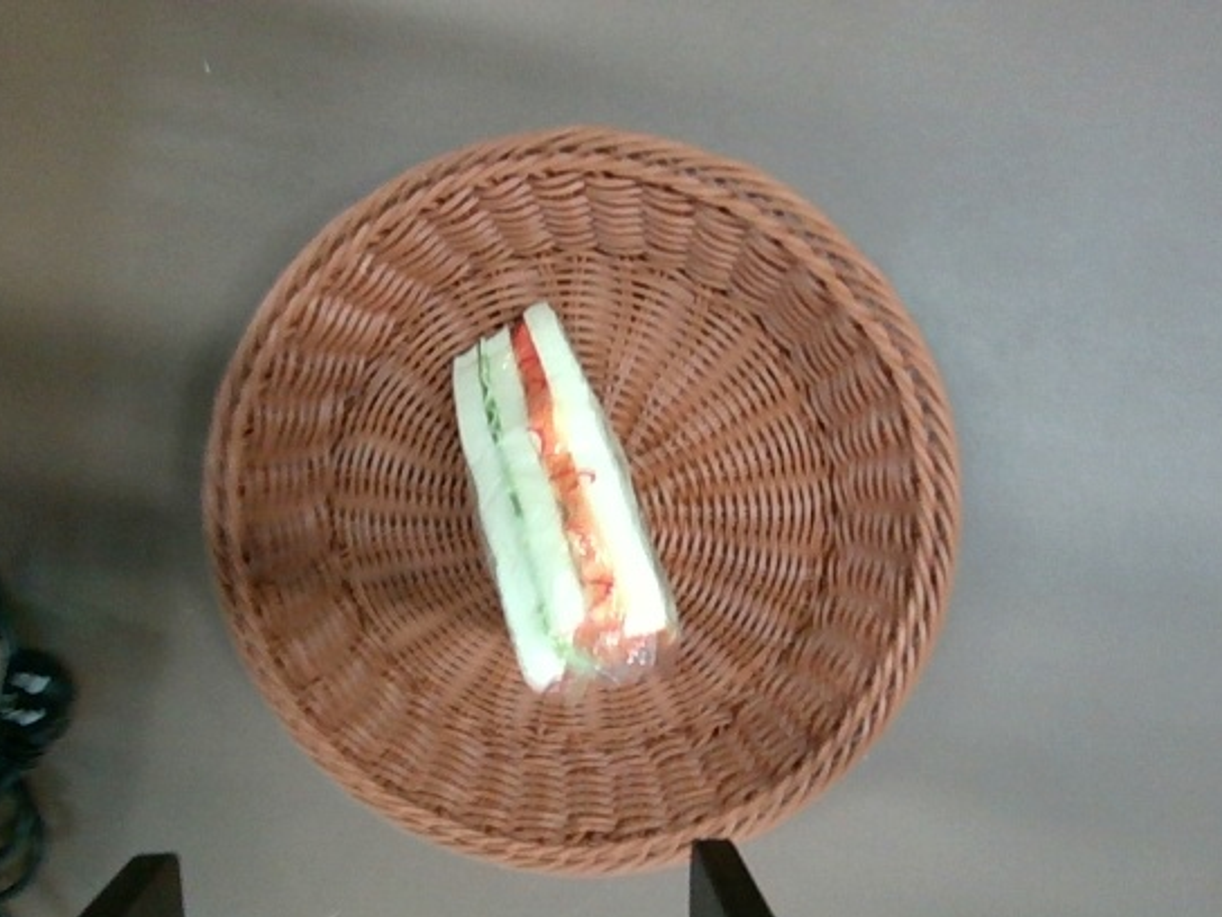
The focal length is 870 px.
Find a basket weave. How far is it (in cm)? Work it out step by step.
Pixel: (767, 380)
Endpoints: (318, 236), (847, 765)
Size in pixels = sqrt((847 - 318)^2 + (765 - 236)^2) = 748 px
Real size: about 28.9 cm
Distance = focal length * real size / size in pixels = 870 * 28.9 / 748 = 33.6 cm
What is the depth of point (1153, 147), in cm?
34.7
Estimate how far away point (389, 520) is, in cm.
38.5
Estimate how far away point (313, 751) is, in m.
0.37
